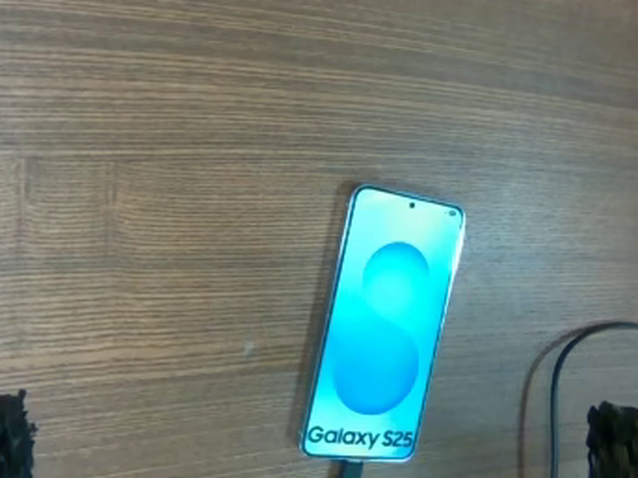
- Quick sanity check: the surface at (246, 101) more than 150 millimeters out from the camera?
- Yes
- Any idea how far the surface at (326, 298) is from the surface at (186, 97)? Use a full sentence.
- As the crow flies, the surface at (326, 298) to the surface at (186, 97) is 124 millimeters.
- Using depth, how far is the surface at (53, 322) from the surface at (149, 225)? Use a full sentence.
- In the real scene, the surface at (53, 322) and the surface at (149, 225) are separated by 60 millimeters, point to point.
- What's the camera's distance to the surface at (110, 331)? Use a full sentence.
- The z-distance from the camera to the surface at (110, 331) is 282 millimeters.
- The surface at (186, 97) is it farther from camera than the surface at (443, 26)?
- No
